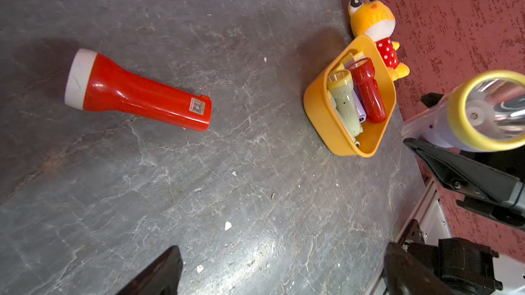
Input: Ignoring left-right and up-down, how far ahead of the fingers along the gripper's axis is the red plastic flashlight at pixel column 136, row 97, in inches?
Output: Along where the gripper points, the separation between its tips and the red plastic flashlight at pixel column 136, row 97 is 4.8 in.
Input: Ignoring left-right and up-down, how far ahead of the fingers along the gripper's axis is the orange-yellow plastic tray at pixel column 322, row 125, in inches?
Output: Along where the gripper points, the separation between its tips and the orange-yellow plastic tray at pixel column 322, row 125 is 10.1 in.
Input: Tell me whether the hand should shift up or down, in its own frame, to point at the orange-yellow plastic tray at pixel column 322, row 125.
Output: For pointing at the orange-yellow plastic tray at pixel column 322, row 125, the required vertical shift in the tool frame is down.
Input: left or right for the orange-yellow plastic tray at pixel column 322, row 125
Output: The orange-yellow plastic tray at pixel column 322, row 125 is positioned to the gripper's right.
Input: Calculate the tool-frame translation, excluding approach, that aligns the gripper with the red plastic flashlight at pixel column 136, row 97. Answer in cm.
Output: Aligning the claw with the red plastic flashlight at pixel column 136, row 97 in the gripper frame takes 13.5 cm to the left and 3.5 cm up.
